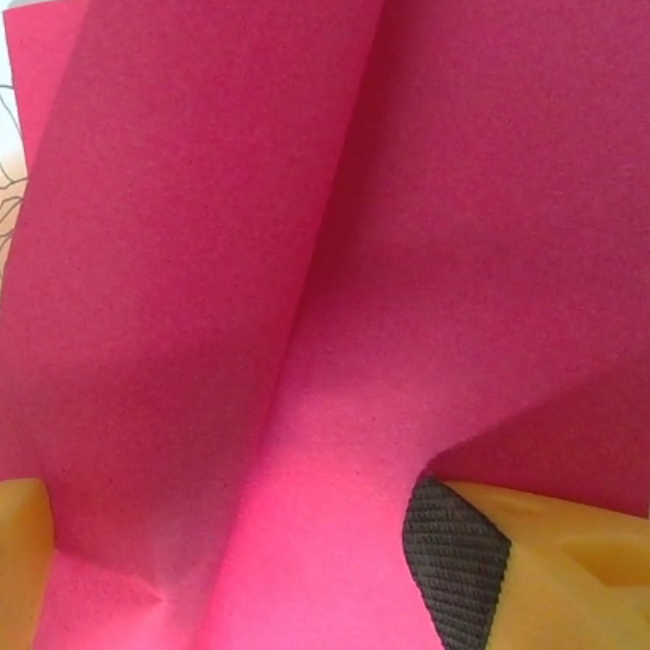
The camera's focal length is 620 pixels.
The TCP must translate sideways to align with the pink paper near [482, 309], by 3.0 centimetres to the right.
